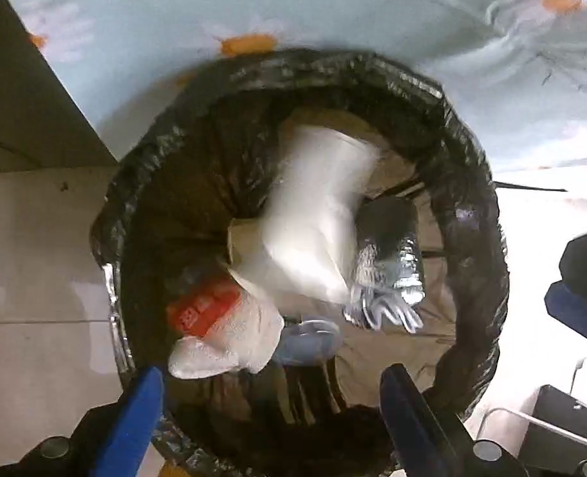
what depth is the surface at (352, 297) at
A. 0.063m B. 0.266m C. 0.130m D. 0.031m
B

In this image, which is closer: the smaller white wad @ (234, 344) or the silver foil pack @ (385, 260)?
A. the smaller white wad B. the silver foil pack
A

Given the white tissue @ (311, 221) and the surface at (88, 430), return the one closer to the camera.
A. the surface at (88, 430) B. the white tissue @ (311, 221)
A

